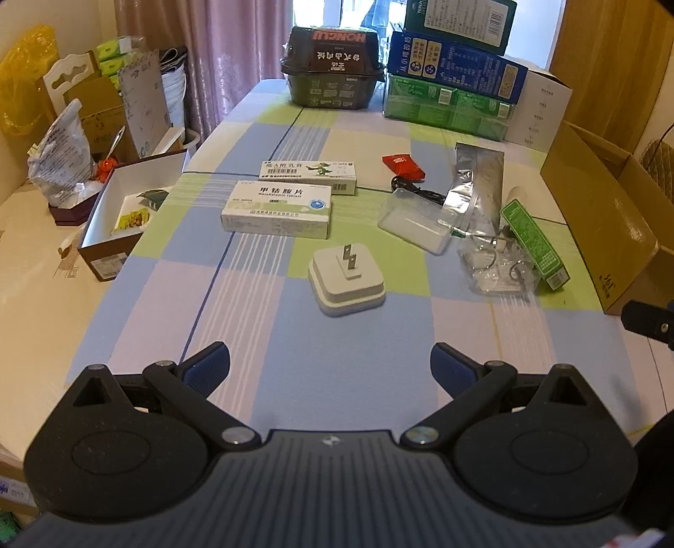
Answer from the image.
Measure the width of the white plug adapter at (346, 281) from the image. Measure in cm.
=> 6.5 cm.
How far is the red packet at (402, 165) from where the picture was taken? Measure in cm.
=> 43.6 cm.
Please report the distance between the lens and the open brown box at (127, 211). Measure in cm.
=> 74.9 cm.
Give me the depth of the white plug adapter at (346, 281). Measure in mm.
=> 278 mm.
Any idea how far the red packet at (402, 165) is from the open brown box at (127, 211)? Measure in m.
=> 0.754 m.
